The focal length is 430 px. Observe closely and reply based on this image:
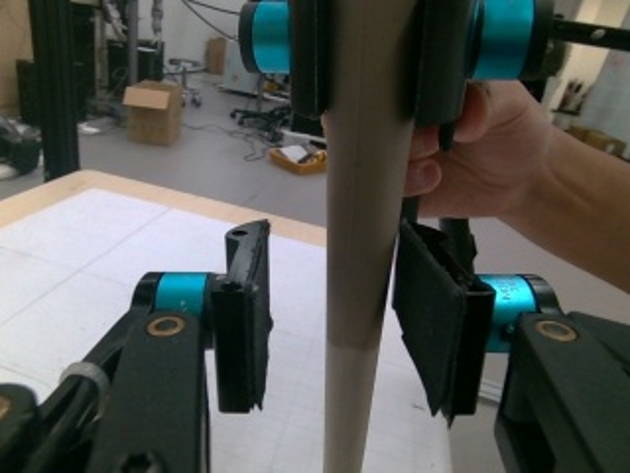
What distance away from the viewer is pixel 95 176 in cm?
69.7

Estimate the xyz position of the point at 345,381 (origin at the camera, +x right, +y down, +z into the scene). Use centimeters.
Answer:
(0.8, 3.8, 11.4)

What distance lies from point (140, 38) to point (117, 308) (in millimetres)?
3764

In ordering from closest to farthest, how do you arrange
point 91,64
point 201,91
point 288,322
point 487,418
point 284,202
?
point 487,418 → point 288,322 → point 284,202 → point 91,64 → point 201,91

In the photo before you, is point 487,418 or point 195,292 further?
point 487,418

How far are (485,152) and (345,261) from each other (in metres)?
0.14

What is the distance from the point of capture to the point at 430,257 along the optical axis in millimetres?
86

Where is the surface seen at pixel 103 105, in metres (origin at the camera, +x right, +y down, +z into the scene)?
(-1.677, -1.037, 3.281)

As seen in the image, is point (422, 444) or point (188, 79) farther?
point (188, 79)

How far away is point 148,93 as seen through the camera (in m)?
2.76

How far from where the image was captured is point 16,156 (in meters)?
2.06

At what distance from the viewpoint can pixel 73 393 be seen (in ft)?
0.20

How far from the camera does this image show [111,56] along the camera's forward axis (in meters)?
3.33

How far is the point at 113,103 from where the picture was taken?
3315 mm

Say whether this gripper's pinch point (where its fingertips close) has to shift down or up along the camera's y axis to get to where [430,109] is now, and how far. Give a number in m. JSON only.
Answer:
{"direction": "up", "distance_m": 0.029}

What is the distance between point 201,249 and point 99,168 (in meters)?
2.18

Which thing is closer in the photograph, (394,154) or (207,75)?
(394,154)

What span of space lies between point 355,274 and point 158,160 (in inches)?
109.72

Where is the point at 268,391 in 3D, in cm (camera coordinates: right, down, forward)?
(-3.7, 12.3, 33.8)

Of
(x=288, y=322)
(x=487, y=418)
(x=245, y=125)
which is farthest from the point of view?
(x=245, y=125)

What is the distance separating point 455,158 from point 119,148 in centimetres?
289.8

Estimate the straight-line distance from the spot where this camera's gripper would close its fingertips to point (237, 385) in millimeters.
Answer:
43

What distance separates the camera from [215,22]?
490.1 centimetres

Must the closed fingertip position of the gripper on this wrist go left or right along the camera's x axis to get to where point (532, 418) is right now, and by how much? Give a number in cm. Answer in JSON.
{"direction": "right", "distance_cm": 3.3}

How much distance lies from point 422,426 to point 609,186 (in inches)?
8.57

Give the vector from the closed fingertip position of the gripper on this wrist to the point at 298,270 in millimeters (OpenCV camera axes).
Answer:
(-24, 34, 402)

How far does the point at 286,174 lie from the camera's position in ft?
9.36
